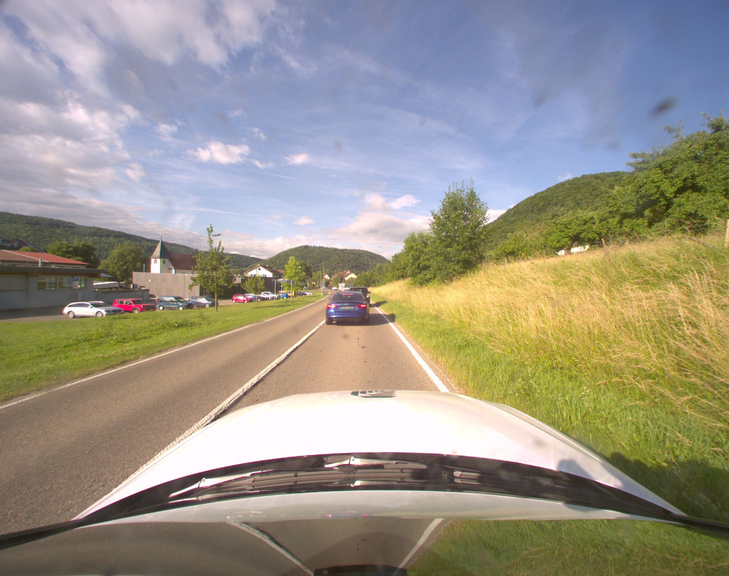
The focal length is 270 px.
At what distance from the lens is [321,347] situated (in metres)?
6.98

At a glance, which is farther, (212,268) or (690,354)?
(212,268)

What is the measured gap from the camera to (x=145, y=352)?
6.54 metres

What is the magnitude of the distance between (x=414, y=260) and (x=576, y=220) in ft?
54.0

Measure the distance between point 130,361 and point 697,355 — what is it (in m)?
9.29

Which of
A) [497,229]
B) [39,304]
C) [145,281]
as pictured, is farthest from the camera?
[145,281]

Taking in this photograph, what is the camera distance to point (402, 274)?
58764 millimetres

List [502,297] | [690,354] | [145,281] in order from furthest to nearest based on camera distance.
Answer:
[145,281] > [502,297] > [690,354]

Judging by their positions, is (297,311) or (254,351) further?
(297,311)

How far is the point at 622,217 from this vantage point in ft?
59.5

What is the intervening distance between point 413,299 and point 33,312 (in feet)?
134

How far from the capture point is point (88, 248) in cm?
7719

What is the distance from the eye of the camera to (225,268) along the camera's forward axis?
76.0 ft

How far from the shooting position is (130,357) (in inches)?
242

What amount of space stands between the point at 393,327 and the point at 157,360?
7045 millimetres

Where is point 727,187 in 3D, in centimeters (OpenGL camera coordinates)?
(1810, 492, -1379)

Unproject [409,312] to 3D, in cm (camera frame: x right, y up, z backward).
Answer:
(202, -131, -1387)

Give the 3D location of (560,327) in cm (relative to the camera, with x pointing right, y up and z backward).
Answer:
(356, -77, -510)

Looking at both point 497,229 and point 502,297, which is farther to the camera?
point 497,229

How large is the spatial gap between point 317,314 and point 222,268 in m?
11.3

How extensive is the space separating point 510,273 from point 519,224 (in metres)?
71.0

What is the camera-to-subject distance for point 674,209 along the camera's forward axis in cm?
1453

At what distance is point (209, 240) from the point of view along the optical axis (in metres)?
22.3
